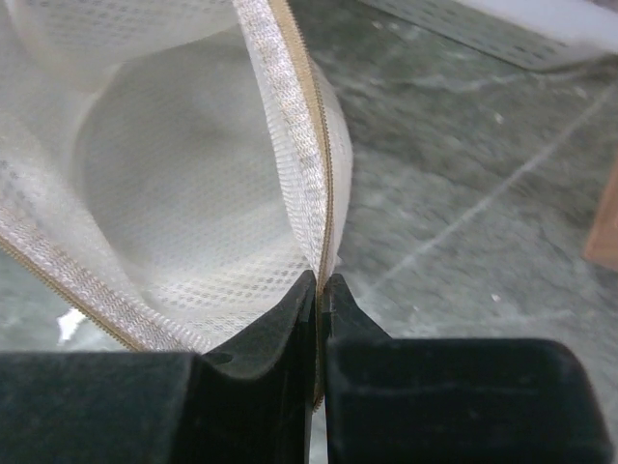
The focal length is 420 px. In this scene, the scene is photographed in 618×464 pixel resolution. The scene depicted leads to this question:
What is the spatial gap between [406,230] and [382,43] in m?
0.12

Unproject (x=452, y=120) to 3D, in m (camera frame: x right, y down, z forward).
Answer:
(0.087, -0.068, 0.247)

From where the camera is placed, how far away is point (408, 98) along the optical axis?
0.25 metres

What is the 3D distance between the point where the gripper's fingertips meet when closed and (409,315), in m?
0.11

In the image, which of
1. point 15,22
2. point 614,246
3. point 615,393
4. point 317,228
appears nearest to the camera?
point 317,228

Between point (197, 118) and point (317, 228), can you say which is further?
point (197, 118)

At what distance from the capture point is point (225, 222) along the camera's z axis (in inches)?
9.77

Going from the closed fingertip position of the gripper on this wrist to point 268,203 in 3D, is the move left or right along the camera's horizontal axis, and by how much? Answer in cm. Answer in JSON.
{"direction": "left", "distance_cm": 2.8}

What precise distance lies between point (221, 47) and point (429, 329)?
0.20 meters

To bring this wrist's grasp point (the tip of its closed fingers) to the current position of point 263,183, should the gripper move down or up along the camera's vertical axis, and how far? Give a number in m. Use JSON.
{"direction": "up", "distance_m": 0.047}

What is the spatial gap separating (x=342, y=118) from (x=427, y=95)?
0.179 feet

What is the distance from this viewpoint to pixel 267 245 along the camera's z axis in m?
0.24

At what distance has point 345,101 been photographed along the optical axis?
251 millimetres

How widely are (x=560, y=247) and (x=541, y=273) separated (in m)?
0.02

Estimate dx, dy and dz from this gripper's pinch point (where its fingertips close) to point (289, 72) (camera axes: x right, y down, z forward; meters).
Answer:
(-0.011, -0.066, -0.023)

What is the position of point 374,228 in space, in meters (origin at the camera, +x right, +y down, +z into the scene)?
(0.039, -0.002, 0.247)

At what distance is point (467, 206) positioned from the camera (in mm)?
245

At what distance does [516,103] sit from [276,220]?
16.2 centimetres

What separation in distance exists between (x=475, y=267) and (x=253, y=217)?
0.441 ft

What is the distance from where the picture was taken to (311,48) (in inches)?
10.00

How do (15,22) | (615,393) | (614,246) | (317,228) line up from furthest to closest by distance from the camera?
(615,393) → (614,246) → (15,22) → (317,228)

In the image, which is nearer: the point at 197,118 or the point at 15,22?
the point at 15,22

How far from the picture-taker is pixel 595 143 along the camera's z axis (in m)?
0.24

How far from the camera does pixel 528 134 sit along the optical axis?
0.802ft

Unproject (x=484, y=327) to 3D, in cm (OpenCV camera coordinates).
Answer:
(10.4, 5.6, 24.1)

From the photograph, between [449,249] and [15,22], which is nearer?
[15,22]

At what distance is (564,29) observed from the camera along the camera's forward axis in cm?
14.4
